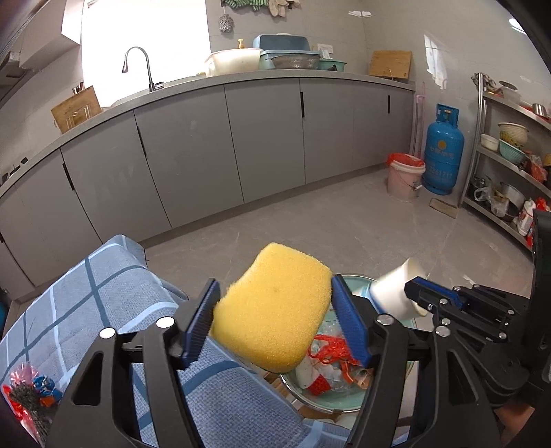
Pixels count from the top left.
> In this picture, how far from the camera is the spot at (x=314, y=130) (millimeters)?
1116 mm
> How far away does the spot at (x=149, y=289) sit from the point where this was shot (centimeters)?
22.9 cm
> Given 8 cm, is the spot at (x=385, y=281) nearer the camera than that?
no
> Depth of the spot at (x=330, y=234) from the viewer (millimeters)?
1024 mm
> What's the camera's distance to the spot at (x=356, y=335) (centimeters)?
7.1 cm
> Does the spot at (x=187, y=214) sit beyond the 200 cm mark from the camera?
no
